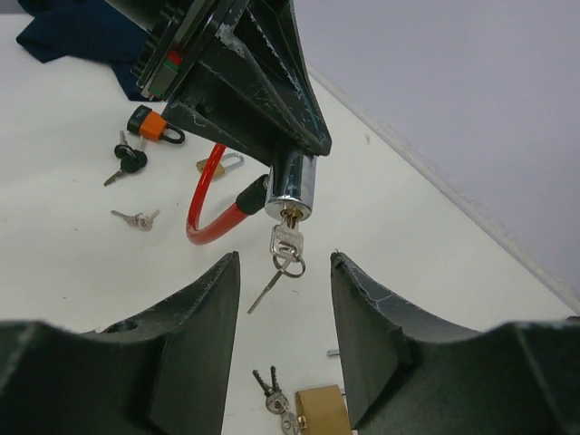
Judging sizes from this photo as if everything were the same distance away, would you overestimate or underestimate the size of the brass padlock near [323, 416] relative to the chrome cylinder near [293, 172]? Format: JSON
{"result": "underestimate"}
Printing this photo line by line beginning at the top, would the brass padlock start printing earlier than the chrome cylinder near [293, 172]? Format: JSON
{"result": "no"}
